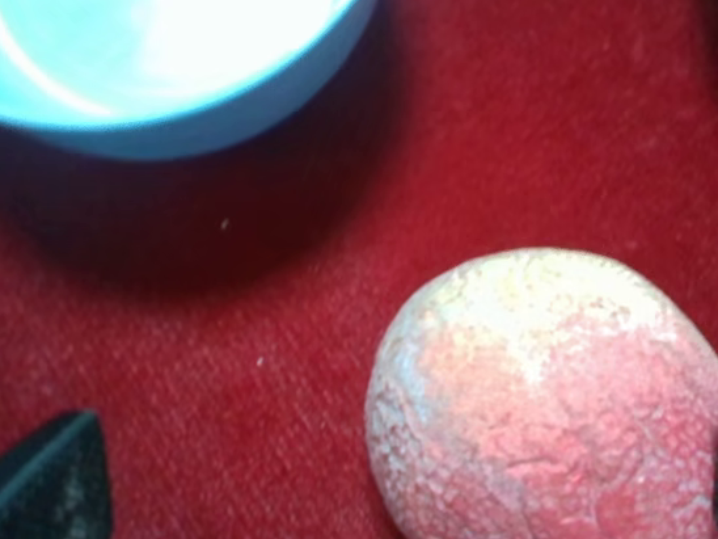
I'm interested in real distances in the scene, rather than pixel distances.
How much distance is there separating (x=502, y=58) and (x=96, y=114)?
3.81 inches

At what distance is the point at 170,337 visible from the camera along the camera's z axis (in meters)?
0.187

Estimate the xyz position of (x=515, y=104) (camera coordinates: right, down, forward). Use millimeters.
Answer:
(38, -40, 193)

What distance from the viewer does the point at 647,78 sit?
194 millimetres

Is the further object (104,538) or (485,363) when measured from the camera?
(485,363)

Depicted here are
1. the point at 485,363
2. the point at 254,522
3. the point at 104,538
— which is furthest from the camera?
the point at 254,522

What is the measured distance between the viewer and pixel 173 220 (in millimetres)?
189

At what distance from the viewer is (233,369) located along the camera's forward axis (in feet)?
0.614

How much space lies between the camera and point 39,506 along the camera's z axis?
0.092 m

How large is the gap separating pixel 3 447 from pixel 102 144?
0.081m

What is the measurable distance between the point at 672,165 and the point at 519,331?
0.086 metres

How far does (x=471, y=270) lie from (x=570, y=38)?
80mm

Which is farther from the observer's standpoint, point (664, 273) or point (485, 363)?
point (664, 273)

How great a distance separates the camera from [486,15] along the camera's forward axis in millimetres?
194

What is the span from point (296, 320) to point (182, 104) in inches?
2.71

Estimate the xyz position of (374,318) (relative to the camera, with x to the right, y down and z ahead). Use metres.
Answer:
(0.004, 0.011, 0.188)

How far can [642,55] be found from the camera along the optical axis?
19.4 cm

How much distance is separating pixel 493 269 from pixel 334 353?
2.24 inches

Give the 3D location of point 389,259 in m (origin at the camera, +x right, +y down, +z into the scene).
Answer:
(0.007, -0.002, 0.190)

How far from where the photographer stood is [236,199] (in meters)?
0.190

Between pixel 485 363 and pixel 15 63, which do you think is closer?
pixel 485 363

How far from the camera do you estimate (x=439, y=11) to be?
0.194 m

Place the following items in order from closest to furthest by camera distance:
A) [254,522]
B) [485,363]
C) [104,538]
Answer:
[104,538], [485,363], [254,522]
